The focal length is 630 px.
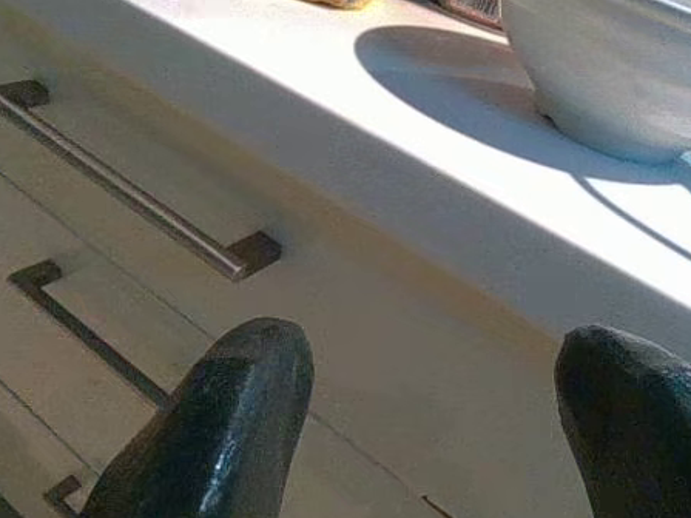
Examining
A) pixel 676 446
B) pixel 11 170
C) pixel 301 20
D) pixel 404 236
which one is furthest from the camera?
pixel 11 170

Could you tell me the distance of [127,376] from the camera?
1.286 feet

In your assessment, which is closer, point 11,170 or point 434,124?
point 434,124

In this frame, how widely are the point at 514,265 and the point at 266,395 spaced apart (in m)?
0.153

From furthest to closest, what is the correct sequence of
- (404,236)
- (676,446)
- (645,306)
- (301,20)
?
(301,20) > (404,236) > (645,306) > (676,446)

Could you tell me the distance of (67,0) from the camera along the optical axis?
1.013ft

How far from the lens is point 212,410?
0.229ft

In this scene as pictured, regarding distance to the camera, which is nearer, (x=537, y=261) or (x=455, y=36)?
(x=537, y=261)

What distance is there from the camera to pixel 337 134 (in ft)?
0.788

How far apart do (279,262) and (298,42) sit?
0.101 metres

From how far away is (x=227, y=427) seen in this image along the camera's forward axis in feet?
0.221

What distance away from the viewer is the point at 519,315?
0.218 metres

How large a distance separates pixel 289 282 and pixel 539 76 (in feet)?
0.464

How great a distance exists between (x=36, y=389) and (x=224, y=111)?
1.305 feet

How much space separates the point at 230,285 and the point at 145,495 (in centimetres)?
26.6

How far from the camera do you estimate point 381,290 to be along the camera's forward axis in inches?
10.13

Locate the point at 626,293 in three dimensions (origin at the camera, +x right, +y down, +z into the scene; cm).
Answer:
(8.9, 1.1, 19.2)

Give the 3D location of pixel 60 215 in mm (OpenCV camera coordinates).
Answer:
(-178, -27, 407)

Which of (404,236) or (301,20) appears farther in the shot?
(301,20)

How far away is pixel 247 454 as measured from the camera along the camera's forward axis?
0.217 ft

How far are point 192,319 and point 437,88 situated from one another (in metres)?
0.184

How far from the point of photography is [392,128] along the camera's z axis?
23.7 centimetres

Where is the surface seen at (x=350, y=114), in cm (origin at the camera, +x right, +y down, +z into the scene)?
(0.2, -5.4, 23.8)
